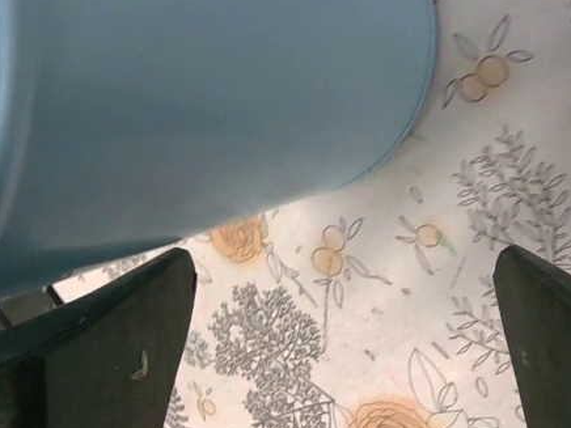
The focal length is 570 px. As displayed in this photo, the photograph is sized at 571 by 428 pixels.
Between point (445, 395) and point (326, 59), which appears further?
point (445, 395)

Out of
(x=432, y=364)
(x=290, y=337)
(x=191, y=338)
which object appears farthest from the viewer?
(x=191, y=338)

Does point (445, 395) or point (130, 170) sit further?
point (445, 395)

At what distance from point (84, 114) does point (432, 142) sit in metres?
0.12

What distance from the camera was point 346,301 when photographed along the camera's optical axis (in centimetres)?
21.6

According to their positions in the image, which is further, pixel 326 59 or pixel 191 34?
pixel 326 59

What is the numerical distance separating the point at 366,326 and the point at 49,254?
0.14 metres

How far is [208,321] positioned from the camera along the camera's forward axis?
0.26m

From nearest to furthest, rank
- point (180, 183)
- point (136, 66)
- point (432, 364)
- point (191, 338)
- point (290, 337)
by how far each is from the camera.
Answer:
point (136, 66)
point (180, 183)
point (432, 364)
point (290, 337)
point (191, 338)

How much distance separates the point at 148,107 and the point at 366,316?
0.14m

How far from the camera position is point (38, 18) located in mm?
75

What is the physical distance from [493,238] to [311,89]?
0.09 metres

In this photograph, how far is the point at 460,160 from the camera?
179 mm

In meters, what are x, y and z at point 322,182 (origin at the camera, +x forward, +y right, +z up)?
(0.164, 0.011, 0.009)

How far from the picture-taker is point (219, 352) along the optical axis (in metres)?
0.26

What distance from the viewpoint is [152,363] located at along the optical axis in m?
0.12

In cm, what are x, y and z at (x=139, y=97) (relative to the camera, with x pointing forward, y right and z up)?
(9.0, -2.2, 1.8)

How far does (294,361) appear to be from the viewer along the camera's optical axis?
0.775 ft

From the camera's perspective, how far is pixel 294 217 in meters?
0.22

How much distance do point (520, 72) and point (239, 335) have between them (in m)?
0.16

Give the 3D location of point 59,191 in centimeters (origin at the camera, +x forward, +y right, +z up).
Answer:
(8.7, -3.3, 0.3)

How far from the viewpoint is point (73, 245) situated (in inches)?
3.90

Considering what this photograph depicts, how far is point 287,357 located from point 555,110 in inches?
5.62
